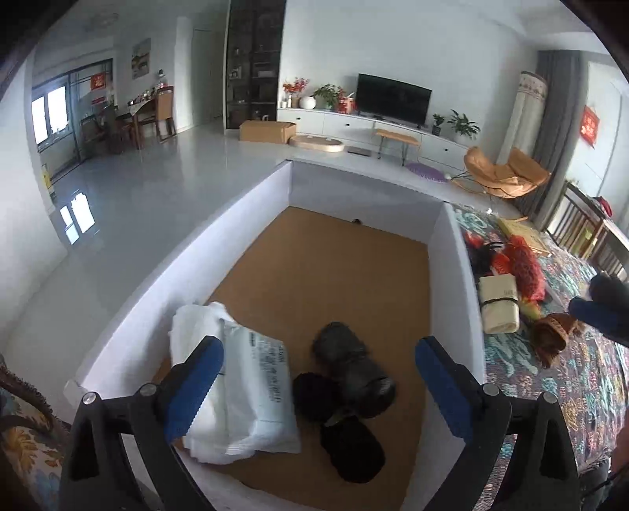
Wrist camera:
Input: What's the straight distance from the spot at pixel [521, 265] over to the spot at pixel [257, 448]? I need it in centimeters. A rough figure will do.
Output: 46 cm
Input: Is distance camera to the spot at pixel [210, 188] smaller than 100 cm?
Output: no
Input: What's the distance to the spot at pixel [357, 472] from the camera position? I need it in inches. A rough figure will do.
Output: 6 in
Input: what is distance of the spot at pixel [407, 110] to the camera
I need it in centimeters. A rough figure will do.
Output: 223 cm
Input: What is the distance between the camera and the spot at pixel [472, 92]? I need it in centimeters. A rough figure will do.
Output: 181 cm
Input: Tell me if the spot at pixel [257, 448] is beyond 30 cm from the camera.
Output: no
